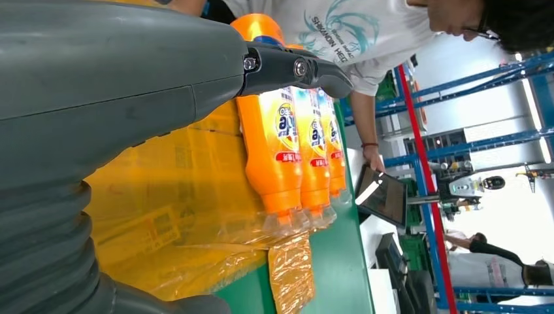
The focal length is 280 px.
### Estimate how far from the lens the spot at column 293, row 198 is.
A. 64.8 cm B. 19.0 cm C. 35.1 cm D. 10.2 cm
C.

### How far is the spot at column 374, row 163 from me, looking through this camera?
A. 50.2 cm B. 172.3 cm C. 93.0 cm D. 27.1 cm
C.

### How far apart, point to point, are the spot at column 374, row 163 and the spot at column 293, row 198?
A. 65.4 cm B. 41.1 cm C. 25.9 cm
A.

